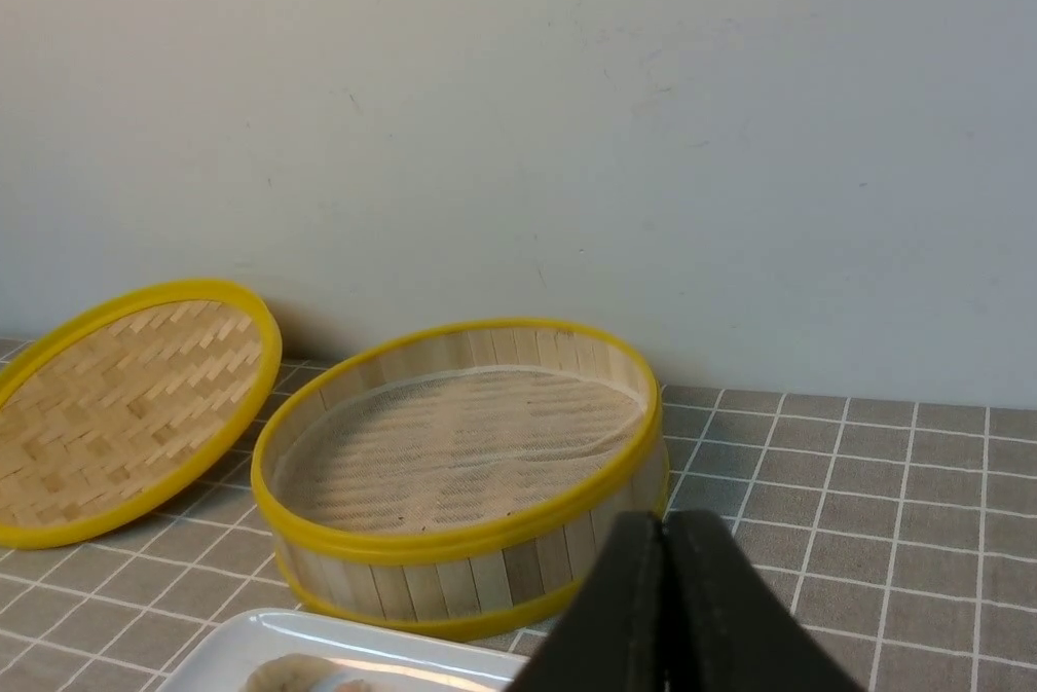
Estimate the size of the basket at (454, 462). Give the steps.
Physical size ≈ 23.5 cm
Edge pixels: (276, 544), (661, 415)
Size in the image = √((661 − 276)² + (544 − 415)²) = 406 px
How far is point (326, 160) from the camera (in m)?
0.72
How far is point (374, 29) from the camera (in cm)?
64.9
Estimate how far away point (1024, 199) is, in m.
0.57
